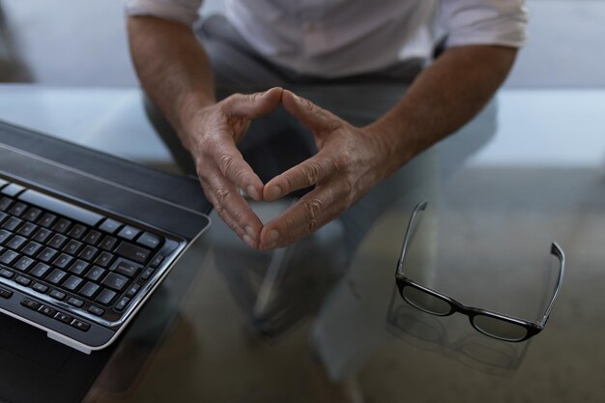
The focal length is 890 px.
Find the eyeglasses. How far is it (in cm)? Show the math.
Position in the image: (475, 314)
Edge pixels: (395, 275), (544, 324)
Apparent size = sqrt((544 - 395)^2 + (324 - 275)^2) = 157 px
Physical size ≈ 13.5 cm
Depth = focal length * physical size / apparent size = 890 * 13.5 / 157 = 76.5 cm
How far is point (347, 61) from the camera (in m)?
1.082
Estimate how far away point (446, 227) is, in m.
0.860
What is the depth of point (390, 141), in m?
0.869
